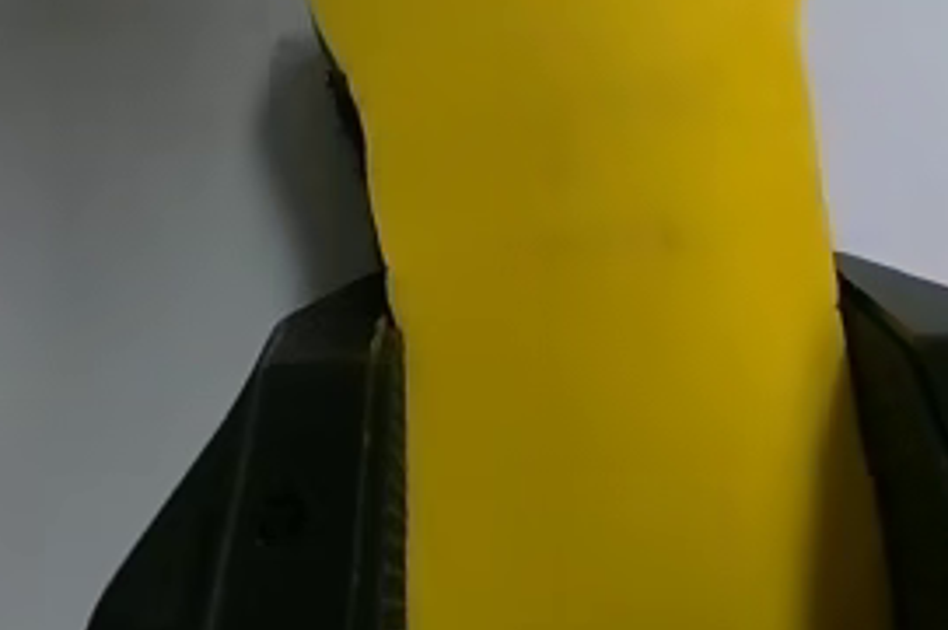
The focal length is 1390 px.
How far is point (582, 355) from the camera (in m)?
0.087
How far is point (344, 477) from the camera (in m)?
0.074
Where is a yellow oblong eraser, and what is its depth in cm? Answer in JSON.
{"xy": [568, 40], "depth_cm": 9.5}
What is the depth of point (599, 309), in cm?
8.8
